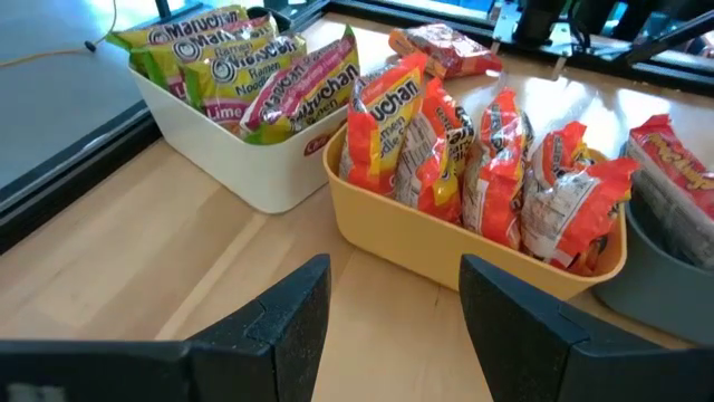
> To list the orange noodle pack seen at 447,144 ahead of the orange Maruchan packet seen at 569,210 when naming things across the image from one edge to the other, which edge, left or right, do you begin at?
left
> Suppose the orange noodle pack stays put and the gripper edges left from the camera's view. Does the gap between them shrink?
no
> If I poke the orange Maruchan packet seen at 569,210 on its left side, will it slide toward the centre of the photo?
no
